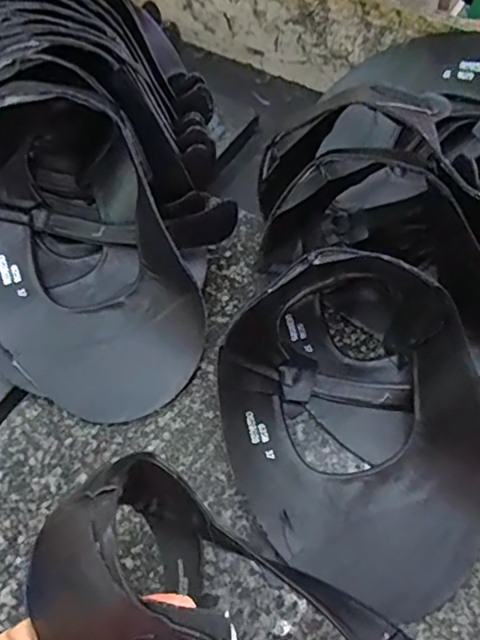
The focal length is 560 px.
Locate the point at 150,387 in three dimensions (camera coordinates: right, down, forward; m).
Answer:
(-0.063, 0.052, 0.396)

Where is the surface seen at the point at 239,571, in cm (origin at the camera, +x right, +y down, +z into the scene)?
(0.0, 15.6, 32.5)

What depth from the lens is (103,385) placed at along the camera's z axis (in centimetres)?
40.2

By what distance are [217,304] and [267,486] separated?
0.510 ft

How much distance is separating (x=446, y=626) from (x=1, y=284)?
0.373 meters

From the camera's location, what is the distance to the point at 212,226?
1.368ft

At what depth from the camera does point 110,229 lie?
1.418 feet

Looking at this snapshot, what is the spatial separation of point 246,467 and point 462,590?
0.149 meters

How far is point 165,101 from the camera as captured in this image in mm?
459

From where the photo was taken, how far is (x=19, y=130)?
0.417 meters

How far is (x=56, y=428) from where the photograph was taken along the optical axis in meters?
0.391

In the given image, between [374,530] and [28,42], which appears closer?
[374,530]

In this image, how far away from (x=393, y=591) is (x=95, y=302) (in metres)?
0.283

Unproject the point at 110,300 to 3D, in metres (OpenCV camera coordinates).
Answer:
(-0.092, -0.009, 0.413)

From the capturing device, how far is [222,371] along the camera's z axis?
0.362 m

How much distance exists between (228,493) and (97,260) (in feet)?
0.669

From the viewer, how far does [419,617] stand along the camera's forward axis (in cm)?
29.9

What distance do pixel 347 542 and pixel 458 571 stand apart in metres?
0.069

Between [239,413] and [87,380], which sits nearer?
[239,413]

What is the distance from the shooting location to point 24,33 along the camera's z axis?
41.1 cm
